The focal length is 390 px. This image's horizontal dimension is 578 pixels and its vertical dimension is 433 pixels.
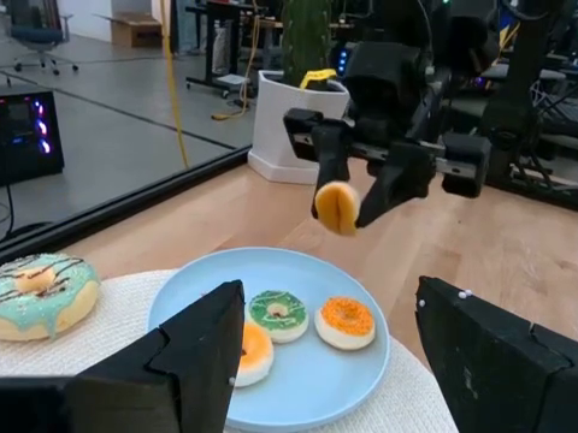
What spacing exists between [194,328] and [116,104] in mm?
4040

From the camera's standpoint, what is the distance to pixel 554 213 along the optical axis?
61.4cm

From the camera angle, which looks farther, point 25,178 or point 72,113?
point 72,113

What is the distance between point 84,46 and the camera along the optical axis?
534.9 centimetres

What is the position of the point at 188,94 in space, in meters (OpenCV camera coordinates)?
(-1.095, -1.330, 4.262)

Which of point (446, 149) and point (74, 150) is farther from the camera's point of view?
point (74, 150)

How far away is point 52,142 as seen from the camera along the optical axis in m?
2.263

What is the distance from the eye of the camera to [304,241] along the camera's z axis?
452 millimetres

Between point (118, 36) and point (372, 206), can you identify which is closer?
point (372, 206)

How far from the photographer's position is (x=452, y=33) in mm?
355

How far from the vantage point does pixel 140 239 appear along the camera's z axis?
414 mm

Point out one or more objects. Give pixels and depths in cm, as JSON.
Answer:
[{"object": "green-iced donut", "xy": [278, 314], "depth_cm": 31.5}]

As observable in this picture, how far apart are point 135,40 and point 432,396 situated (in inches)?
249.46

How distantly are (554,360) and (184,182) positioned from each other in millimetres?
498

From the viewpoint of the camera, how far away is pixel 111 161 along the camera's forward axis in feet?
8.301

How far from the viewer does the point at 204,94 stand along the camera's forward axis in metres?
4.346

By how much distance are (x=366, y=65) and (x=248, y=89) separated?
4.431 meters

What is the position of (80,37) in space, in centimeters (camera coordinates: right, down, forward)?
(-301.2, -257.8, 561.8)
